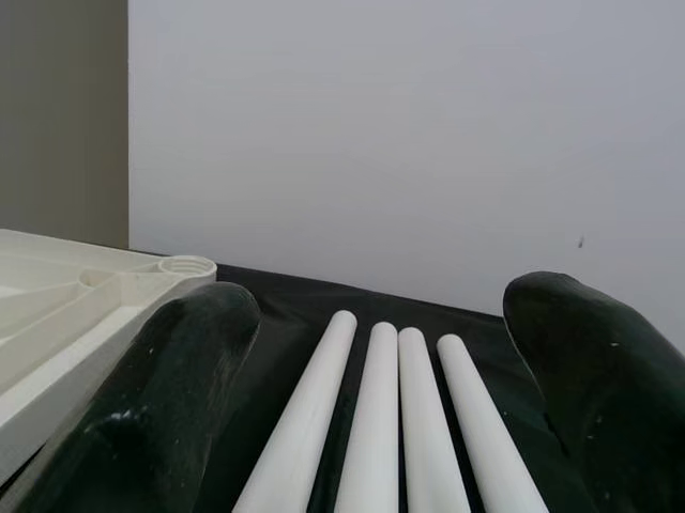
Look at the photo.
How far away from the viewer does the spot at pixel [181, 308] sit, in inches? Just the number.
3.0
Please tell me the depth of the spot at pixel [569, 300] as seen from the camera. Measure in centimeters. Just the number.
8.1
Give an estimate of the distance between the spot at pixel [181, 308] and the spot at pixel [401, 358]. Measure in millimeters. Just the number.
285
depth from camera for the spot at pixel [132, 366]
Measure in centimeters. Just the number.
6.3
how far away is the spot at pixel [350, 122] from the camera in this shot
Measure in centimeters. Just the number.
46.5
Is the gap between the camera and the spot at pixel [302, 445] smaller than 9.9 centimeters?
nope
